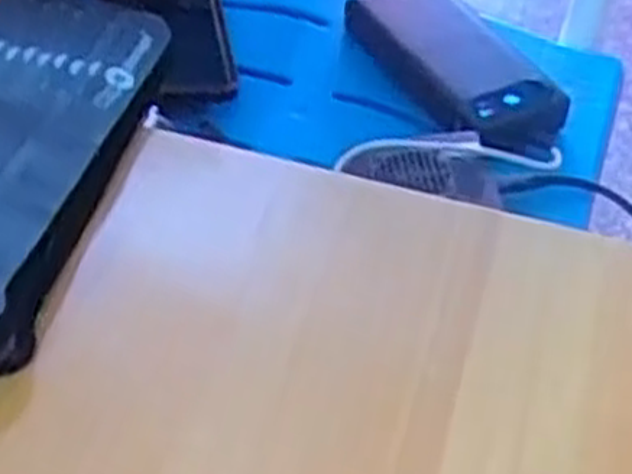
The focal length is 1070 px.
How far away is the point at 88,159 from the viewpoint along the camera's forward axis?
464mm

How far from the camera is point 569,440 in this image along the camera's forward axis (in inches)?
15.39

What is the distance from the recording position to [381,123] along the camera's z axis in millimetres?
685

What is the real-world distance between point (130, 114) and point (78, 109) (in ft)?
0.086

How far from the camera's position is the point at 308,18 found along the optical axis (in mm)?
834

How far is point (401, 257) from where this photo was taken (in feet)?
1.496

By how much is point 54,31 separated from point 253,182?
0.141m

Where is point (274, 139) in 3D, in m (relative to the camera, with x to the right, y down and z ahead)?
(-0.027, -0.063, 0.692)

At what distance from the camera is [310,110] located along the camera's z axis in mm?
708

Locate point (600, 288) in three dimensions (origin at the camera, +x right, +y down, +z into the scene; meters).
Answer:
(0.116, 0.021, 0.428)

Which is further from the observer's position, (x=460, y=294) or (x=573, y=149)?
(x=573, y=149)

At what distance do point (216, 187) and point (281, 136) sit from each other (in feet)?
0.695

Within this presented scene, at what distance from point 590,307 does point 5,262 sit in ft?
0.741

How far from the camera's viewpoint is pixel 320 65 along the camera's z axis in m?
0.748

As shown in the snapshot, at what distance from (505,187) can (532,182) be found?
17mm

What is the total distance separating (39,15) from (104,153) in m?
0.100

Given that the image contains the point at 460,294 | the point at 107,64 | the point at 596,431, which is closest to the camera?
the point at 596,431

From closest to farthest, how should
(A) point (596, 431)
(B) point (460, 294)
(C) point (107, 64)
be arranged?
(A) point (596, 431) < (B) point (460, 294) < (C) point (107, 64)

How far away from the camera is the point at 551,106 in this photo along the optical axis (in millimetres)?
662

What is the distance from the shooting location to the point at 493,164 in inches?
23.72

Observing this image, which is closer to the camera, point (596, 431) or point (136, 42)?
point (596, 431)

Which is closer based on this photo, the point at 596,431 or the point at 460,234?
the point at 596,431

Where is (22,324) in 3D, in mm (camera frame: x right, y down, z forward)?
(-107, 32, 404)
